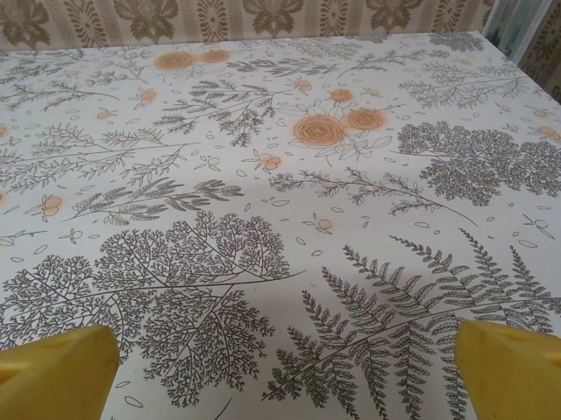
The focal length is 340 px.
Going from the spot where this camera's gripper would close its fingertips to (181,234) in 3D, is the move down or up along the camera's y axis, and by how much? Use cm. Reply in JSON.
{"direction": "up", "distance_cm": 2.1}

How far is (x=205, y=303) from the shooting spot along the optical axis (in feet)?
0.575

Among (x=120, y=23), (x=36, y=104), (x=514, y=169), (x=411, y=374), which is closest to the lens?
(x=411, y=374)

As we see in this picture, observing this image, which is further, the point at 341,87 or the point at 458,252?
the point at 341,87

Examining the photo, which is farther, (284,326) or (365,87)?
(365,87)

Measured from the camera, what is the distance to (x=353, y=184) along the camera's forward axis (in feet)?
0.758

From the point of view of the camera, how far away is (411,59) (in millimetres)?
347

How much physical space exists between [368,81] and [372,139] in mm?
88

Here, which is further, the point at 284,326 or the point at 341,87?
the point at 341,87

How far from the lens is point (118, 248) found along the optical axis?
0.197 metres

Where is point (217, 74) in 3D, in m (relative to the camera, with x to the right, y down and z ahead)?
(-0.063, -0.130, 0.327)

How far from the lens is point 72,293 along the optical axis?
0.586 ft

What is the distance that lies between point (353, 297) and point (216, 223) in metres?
0.091

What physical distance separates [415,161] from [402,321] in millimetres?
124

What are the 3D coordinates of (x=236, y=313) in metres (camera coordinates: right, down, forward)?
(-0.024, 0.052, 0.172)

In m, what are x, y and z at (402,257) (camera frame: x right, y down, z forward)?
(0.067, 0.027, 0.192)

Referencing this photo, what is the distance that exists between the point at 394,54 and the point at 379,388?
1.070 ft

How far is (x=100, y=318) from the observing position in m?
0.170

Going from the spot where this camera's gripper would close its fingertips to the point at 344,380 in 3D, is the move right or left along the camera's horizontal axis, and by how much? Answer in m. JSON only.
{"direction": "right", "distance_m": 0.026}

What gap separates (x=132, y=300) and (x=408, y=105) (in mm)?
259

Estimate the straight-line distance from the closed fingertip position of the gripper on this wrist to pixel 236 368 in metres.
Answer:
0.075

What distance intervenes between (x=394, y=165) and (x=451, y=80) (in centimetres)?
14.6

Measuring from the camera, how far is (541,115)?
0.930ft

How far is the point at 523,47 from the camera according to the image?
407mm

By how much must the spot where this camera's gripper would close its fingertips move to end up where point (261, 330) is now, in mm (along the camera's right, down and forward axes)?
(-12, 23, 73)

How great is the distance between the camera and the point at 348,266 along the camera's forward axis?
189mm

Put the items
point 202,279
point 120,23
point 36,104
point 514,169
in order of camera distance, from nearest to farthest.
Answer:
point 202,279 < point 514,169 < point 36,104 < point 120,23
